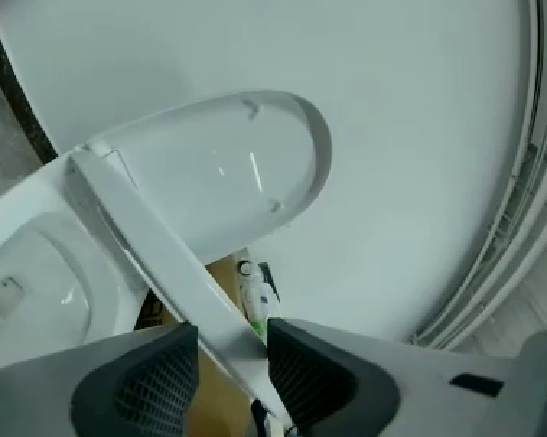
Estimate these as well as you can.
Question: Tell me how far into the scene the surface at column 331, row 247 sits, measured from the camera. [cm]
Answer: 113.8 cm

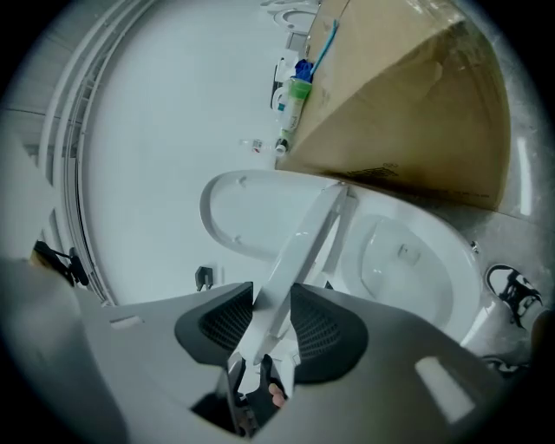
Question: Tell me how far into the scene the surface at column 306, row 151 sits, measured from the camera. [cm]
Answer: 31.7 cm

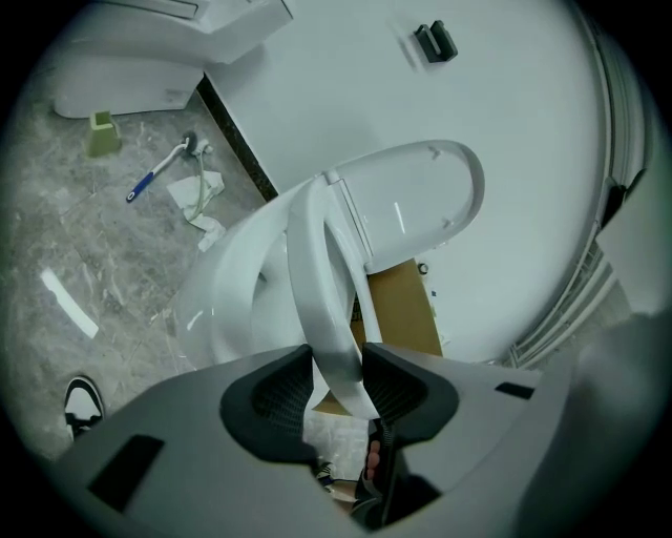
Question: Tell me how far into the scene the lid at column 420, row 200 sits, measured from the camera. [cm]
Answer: 48.9 cm

